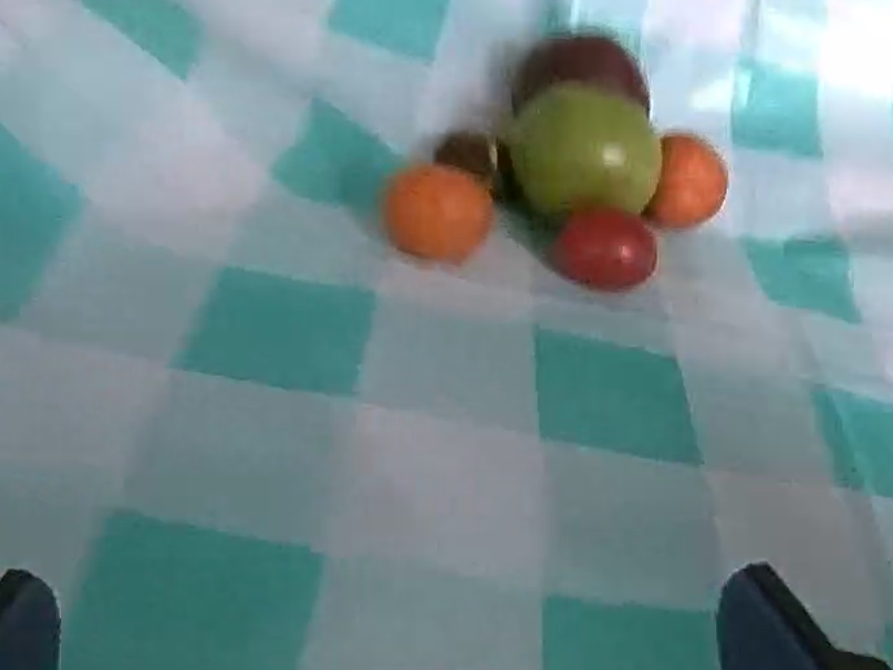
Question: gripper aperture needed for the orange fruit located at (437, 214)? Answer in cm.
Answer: I'd put it at 4.2 cm.

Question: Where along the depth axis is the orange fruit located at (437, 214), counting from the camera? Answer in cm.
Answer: I'd estimate 28.3 cm.

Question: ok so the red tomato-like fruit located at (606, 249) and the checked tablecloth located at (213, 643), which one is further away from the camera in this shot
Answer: The red tomato-like fruit sits farther back.

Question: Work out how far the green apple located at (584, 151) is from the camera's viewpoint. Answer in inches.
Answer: 11.8 in or so.

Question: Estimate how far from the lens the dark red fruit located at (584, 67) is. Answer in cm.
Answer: About 33.7 cm from the camera.

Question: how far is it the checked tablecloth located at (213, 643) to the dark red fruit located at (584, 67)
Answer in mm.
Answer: Estimated: 286 mm.

